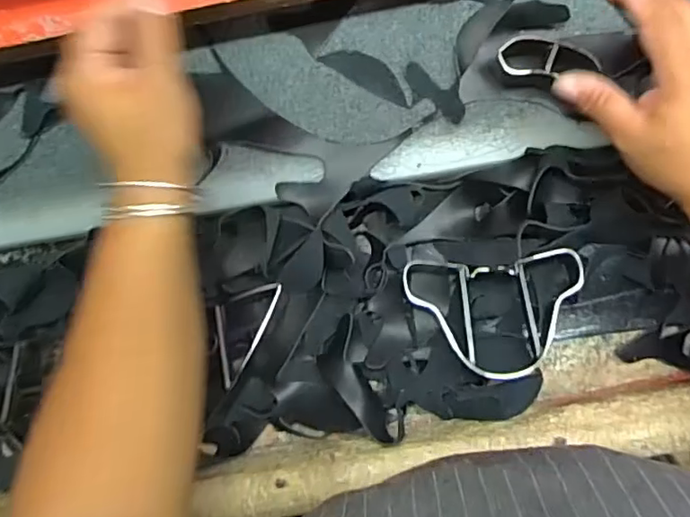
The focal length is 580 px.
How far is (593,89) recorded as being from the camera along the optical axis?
0.352 metres

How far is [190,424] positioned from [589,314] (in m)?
0.299

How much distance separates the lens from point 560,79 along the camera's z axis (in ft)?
1.180

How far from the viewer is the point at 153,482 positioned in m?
0.334

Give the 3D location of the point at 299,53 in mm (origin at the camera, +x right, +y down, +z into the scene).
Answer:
(-37, -171, 464)

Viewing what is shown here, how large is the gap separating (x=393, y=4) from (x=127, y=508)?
0.399 meters

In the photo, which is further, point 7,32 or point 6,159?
point 6,159

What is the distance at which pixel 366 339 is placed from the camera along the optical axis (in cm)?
46.5

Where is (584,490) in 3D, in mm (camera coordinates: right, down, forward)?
(104, 99, 261)

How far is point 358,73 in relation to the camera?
1.507 ft

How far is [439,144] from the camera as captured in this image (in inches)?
17.69

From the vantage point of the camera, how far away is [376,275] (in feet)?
1.551

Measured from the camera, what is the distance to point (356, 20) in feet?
1.508

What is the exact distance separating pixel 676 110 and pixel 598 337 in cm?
19.4

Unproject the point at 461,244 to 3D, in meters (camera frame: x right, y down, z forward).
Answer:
(0.094, -0.013, 0.463)

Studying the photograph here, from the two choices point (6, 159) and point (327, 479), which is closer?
point (327, 479)

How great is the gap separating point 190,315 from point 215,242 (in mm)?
112

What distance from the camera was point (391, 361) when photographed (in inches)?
18.06

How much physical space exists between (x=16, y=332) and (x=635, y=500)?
45.0 centimetres

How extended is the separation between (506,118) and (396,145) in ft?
0.293
